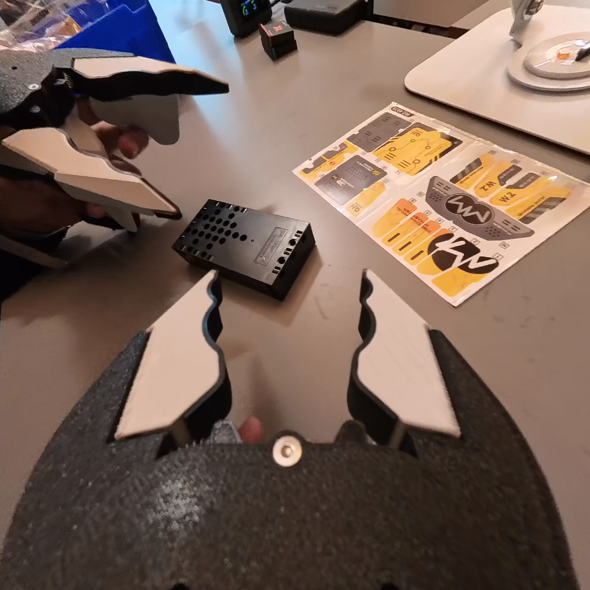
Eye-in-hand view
The surface at (98,10) to the surface at (290,7), how far? [cm] Leave out the unit. 32.5
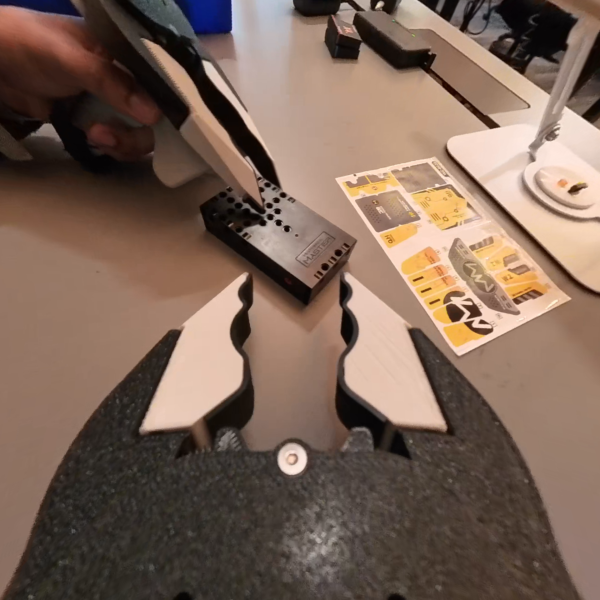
The surface at (493,62) to the surface at (321,241), how far? [cm] Leave out the unit. 53.0
